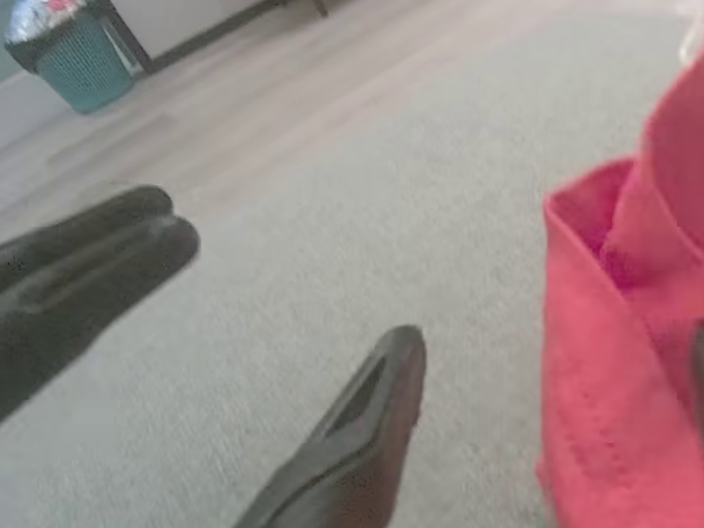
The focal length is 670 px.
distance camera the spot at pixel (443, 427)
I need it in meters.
From the lens, the spot at pixel (443, 427) is about 0.228 m away.
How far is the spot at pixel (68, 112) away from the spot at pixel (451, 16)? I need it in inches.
The direct distance between the spot at pixel (68, 112) and the spot at pixel (451, 16) works out to 59.0 in.
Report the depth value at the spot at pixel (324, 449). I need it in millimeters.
The spot at pixel (324, 449) appears at a camera distance of 87 mm.
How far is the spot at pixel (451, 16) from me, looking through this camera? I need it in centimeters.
The spot at pixel (451, 16) sits 184.7 cm from the camera.
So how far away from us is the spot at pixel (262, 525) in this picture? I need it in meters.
The spot at pixel (262, 525) has a depth from the camera of 0.076 m.
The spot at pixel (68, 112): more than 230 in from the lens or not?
no
